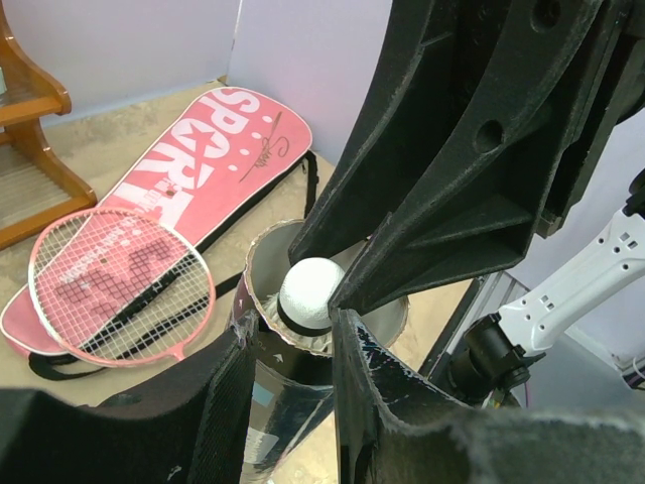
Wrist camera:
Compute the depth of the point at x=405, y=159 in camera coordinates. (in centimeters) Estimated at 16.8 centimeters.
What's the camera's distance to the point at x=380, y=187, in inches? 6.7 inches.
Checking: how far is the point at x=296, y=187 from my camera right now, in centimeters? Estimated at 81.7 centimeters.
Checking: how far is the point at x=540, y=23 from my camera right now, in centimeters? Estimated at 11.1 centimeters.
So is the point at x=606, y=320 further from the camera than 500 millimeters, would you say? Yes.
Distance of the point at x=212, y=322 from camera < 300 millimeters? No.
